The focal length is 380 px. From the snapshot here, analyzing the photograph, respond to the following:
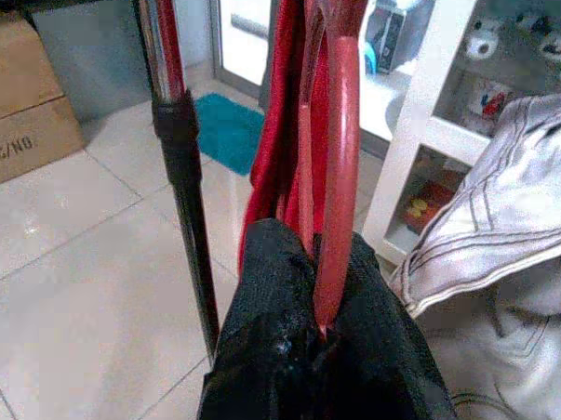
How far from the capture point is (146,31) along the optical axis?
0.214 metres

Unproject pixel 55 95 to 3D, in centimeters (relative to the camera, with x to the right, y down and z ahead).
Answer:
(-74.6, -38.0, 122.6)

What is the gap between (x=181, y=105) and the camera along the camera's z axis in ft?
0.820

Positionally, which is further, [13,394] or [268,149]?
[13,394]

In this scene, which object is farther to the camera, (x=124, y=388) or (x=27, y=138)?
(x=27, y=138)

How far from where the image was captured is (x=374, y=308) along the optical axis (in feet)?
0.206

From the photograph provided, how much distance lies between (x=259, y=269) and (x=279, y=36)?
12.5 centimetres

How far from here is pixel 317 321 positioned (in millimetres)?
63

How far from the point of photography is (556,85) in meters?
0.626

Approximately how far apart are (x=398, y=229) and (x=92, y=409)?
82.4 cm

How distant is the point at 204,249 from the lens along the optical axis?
0.350 metres

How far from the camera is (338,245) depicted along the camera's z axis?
0.198 feet

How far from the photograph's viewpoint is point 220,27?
64.02 inches

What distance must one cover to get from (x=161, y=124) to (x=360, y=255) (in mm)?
212

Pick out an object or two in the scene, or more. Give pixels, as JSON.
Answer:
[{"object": "red hanger", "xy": [338, 163]}]

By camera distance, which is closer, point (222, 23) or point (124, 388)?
point (124, 388)

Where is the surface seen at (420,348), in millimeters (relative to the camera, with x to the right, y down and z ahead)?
(24, 23, 63)

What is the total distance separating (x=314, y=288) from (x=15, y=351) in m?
1.040
